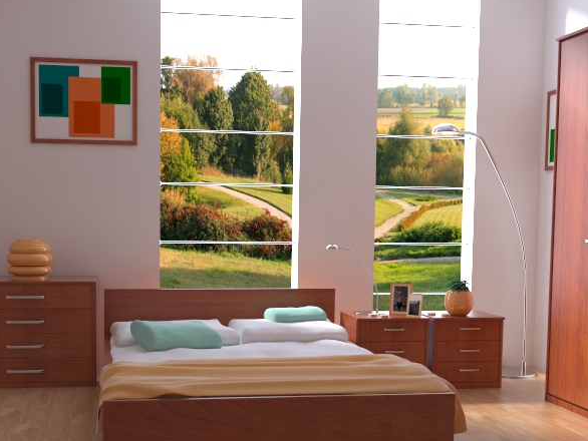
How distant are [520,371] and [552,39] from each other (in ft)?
7.17

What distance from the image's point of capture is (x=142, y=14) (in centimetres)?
556

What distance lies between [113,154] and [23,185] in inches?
23.0

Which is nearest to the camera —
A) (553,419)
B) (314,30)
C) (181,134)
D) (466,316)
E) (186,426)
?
(186,426)

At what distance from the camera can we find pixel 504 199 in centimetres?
606

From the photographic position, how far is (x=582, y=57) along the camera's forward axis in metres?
4.73

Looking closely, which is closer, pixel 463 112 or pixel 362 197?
pixel 362 197

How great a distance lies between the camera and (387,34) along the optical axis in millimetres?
7892

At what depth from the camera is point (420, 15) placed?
787cm

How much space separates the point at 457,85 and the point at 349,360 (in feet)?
14.0

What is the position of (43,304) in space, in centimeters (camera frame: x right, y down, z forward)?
(-144, 48, 505)

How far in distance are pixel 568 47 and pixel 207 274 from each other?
388cm

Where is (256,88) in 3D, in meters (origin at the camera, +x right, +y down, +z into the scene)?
(-0.33, -1.14, 7.82)

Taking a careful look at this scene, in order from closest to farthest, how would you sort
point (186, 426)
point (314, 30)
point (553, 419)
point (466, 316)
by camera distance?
point (186, 426)
point (553, 419)
point (466, 316)
point (314, 30)

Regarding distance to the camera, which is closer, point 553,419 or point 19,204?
point 553,419

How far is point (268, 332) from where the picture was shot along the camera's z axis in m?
4.90

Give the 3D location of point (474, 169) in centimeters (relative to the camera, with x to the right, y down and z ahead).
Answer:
(120, -33, 603)

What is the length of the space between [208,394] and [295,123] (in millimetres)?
2788

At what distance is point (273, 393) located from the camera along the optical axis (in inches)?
139

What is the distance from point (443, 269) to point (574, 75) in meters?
3.29

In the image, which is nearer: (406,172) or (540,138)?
(540,138)

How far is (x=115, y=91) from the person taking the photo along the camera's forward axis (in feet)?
18.1

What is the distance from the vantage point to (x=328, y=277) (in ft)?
19.1
